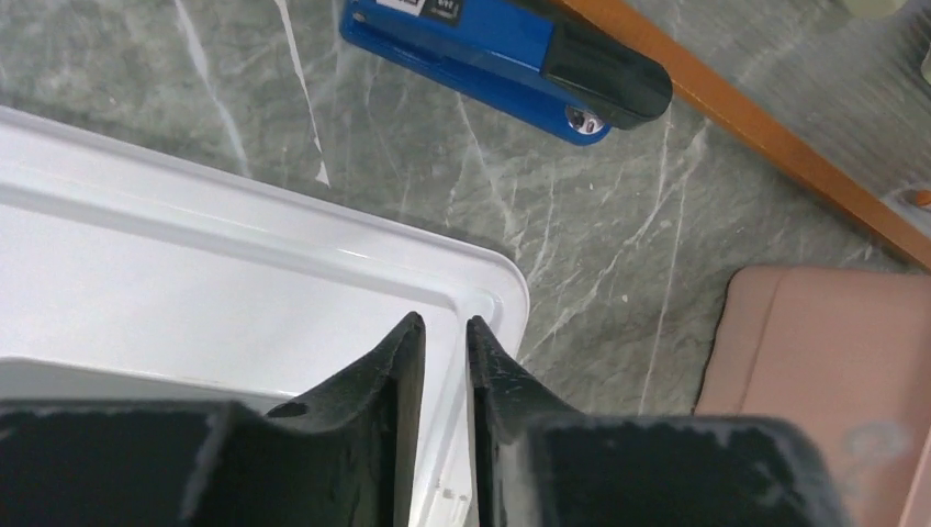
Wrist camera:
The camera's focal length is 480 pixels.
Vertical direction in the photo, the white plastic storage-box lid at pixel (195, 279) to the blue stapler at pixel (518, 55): up.
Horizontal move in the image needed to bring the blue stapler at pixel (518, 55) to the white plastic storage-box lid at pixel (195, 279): left.
